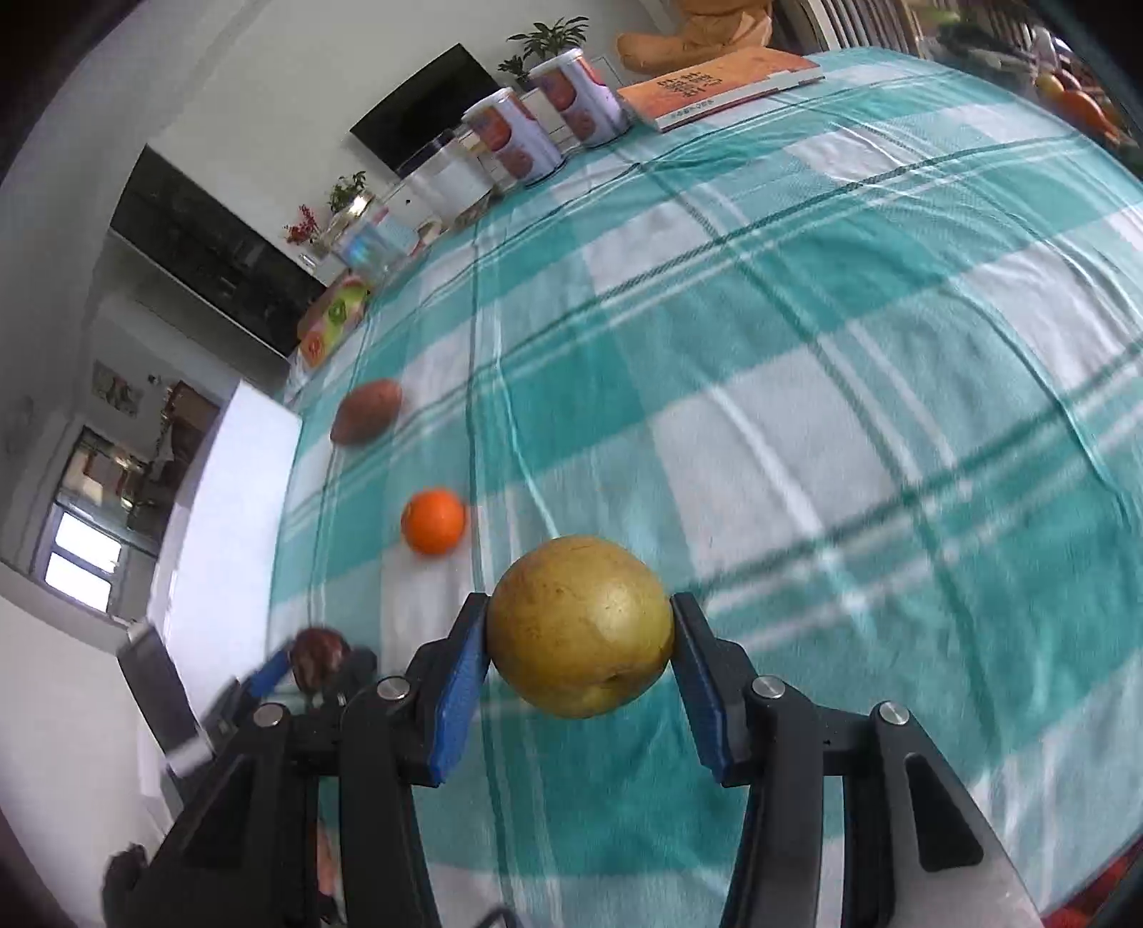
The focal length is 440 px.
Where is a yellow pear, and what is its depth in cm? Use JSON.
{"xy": [581, 626], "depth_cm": 9.4}
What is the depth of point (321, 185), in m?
2.003
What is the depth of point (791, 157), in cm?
21.1
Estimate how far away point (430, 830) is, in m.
0.149
